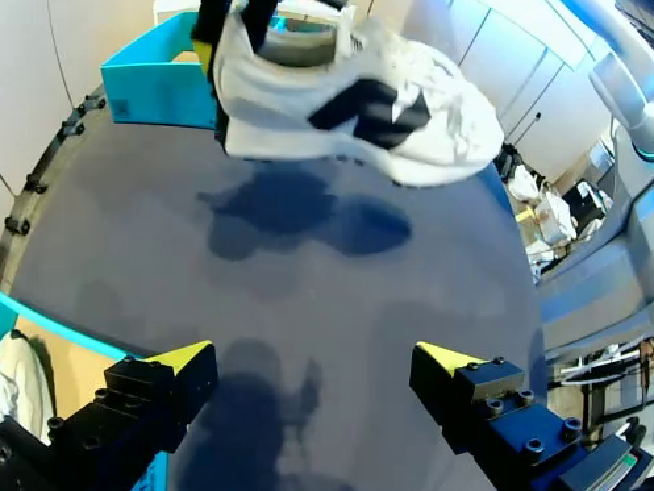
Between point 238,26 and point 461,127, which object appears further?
point 461,127

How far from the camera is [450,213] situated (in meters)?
0.503

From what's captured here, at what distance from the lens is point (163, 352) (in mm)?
271

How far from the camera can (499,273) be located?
0.466 m

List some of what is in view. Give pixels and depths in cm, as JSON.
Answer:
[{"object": "hanging shoe", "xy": [354, 102], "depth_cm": 18.4}]

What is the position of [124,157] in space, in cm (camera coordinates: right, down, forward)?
(-35.9, -15.6, 38.1)

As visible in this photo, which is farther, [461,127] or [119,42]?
[119,42]

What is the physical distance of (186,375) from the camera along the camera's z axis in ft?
0.261

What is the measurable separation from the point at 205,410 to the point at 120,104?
54.2 cm

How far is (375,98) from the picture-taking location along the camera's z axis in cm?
18.2

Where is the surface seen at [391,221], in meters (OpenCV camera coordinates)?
(0.107, -0.039, 0.452)

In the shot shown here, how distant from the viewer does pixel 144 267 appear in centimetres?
31.1

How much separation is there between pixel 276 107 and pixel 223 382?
0.943 ft

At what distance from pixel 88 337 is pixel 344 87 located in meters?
0.386

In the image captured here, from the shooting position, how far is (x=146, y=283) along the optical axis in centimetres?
30.3

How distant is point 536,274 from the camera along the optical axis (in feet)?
3.490

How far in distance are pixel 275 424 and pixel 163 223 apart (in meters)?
0.306

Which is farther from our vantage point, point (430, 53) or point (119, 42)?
point (119, 42)
